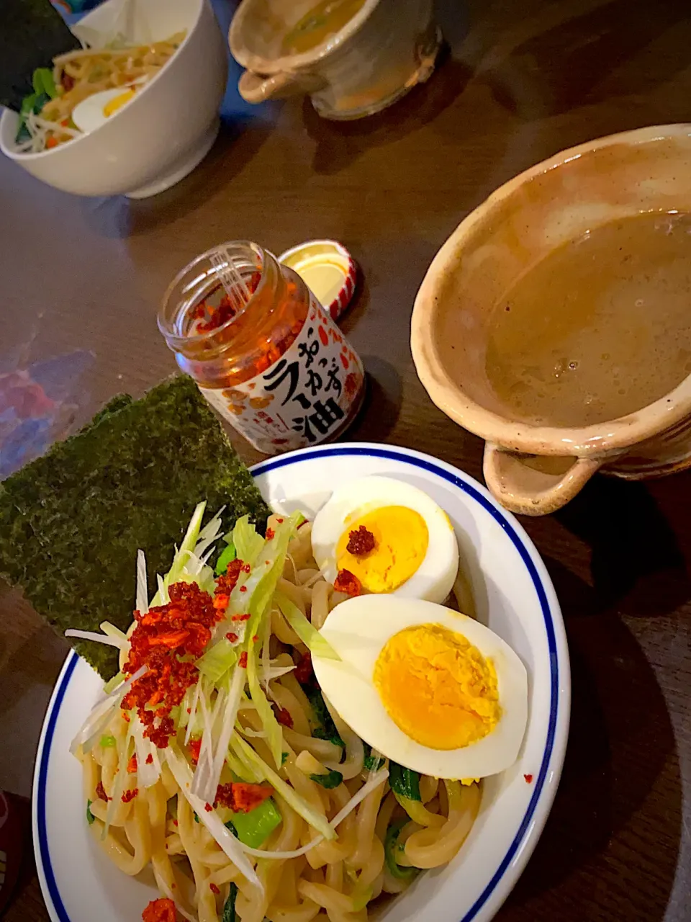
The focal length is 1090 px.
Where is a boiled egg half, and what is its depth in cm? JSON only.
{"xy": [425, 686], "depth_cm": 28.8}
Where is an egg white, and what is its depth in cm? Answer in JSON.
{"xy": [368, 707], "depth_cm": 28.8}
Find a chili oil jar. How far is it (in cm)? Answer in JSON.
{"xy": [262, 348], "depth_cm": 33.1}
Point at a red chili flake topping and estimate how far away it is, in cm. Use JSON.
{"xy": [168, 657], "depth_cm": 29.5}
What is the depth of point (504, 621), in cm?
28.9
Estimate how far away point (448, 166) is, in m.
0.417
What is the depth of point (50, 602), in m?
0.309
